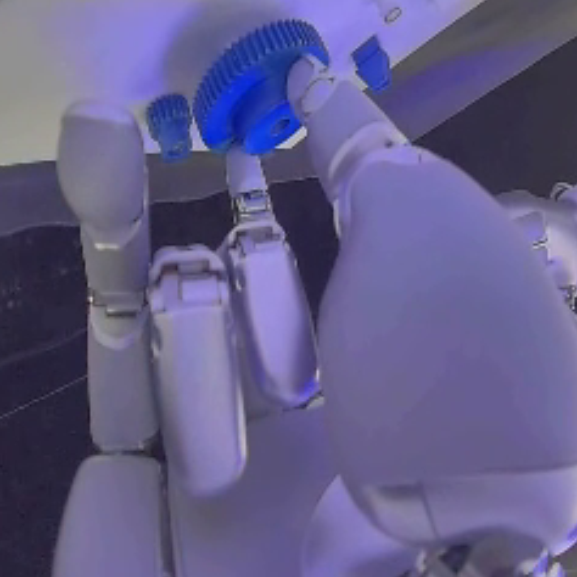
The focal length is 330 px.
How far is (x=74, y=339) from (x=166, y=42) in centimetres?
68.6

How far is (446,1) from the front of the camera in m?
0.142

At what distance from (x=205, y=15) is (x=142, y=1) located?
0.028 metres

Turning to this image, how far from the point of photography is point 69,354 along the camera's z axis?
0.625m

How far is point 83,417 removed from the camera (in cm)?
63.3

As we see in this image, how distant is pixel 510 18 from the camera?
8.25 inches

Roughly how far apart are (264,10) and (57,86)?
0.089 metres

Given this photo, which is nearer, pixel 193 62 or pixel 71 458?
pixel 193 62

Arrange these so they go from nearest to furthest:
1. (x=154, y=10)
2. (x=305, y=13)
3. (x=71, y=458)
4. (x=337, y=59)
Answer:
(x=154, y=10), (x=305, y=13), (x=337, y=59), (x=71, y=458)

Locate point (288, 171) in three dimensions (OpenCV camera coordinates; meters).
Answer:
(-0.001, -0.109, 0.374)

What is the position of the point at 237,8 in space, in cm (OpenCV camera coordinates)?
(-2.4, -8.8, 11.2)

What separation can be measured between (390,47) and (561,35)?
40.0cm

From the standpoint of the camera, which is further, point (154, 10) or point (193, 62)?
point (193, 62)

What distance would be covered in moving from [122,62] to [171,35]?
0.022 metres

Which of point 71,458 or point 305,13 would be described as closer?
point 305,13

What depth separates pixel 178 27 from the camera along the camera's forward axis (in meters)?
0.108

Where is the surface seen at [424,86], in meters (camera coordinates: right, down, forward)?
(0.149, -0.176, 0.310)

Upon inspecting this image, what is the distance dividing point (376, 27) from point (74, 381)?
2.452 feet

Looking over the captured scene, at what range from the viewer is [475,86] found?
40.9 cm

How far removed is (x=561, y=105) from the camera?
18.23 inches

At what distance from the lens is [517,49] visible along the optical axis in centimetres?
31.1

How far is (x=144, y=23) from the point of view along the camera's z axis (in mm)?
97

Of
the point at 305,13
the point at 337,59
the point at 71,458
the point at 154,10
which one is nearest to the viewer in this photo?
the point at 154,10
